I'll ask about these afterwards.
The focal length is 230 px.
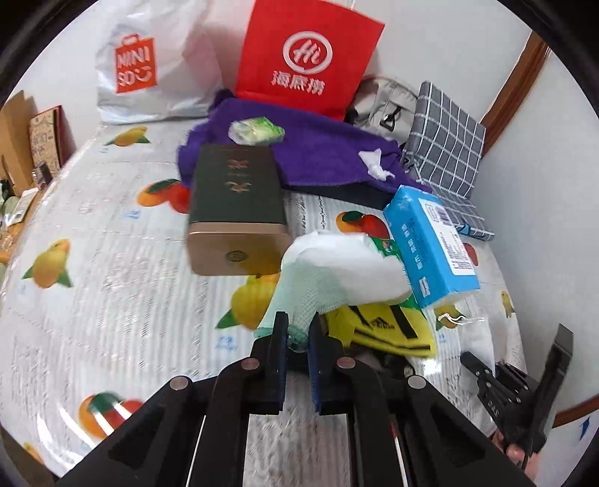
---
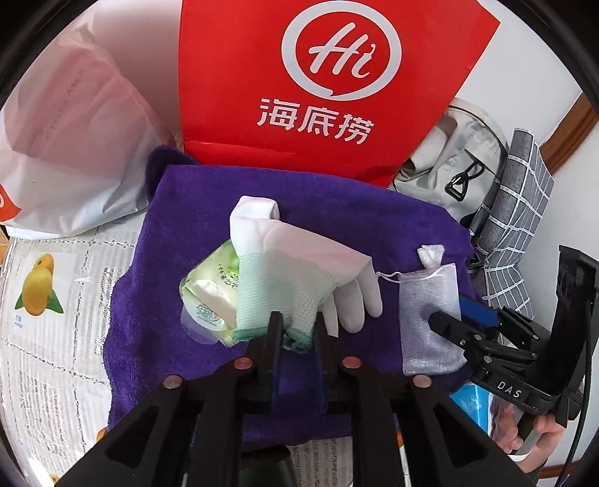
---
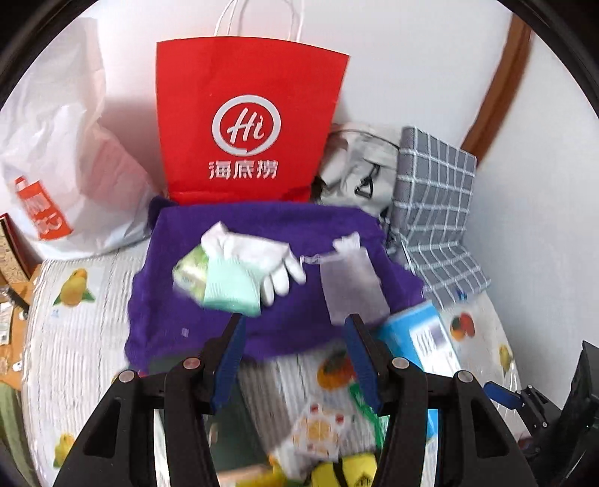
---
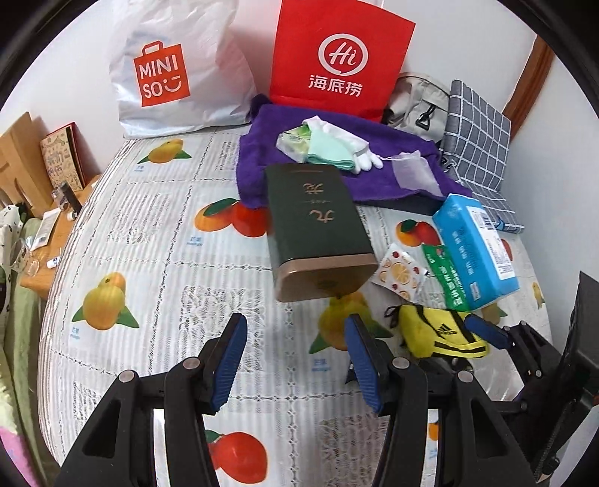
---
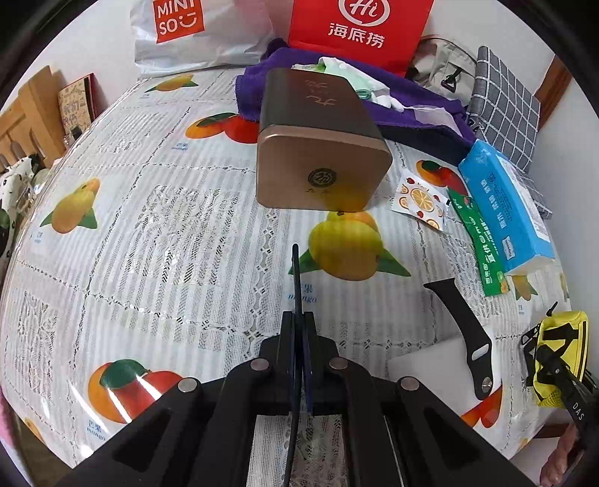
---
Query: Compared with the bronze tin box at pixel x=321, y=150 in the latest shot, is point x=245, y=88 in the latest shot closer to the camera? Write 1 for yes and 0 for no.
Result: 0
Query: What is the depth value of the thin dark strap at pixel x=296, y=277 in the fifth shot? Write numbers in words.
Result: Thirteen centimetres.
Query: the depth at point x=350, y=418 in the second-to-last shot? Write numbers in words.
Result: Sixteen centimetres.
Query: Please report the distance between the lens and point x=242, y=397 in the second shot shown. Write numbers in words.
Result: Six centimetres.
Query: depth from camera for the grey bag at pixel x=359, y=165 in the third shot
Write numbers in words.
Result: Thirty-five centimetres.
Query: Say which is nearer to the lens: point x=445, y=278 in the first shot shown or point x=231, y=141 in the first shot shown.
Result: Point x=445, y=278 in the first shot shown.
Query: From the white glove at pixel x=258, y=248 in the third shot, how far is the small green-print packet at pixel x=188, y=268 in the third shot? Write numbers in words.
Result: Nine centimetres.
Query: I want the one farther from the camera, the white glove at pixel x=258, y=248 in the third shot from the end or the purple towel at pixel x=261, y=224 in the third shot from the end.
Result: The purple towel.
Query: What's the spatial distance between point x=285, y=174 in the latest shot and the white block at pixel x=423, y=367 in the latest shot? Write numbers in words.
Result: Fifteen centimetres.
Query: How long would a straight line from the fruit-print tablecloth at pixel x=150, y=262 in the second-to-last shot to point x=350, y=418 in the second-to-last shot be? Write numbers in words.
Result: Twenty-four centimetres.
